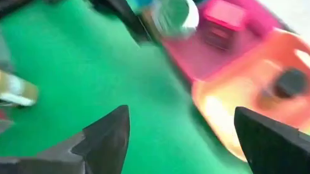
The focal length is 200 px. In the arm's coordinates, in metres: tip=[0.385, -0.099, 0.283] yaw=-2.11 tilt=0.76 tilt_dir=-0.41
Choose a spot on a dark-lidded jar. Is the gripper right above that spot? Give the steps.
Dark-lidded jar: pixel (290, 81)
Going straight down, the gripper lands at: (189, 148)
Offset right in the image ≈ 0.144 m
Offset up in the image ≈ 0.080 m
Image right, in the arm's axes = (cos(yaw), sin(yaw)) = (cos(-2.11), sin(-2.11)) = (-0.513, -0.858)
Image up, in the arm's axes = (-sin(yaw), cos(yaw)) = (0.858, -0.513)
Move = offset right × image right + offset up × image up = 0.144 × (-0.513, -0.858) + 0.080 × (0.858, -0.513) = (-0.005, -0.165) m
New position = tip + move = (0.385, -0.099) + (-0.005, -0.165) = (0.380, -0.264) m
Distance to move = √((-0.005)² + (-0.165)²) = 0.165 m
Lined up (within 0.02 m)? 0.165 ≥ 0.02, so no
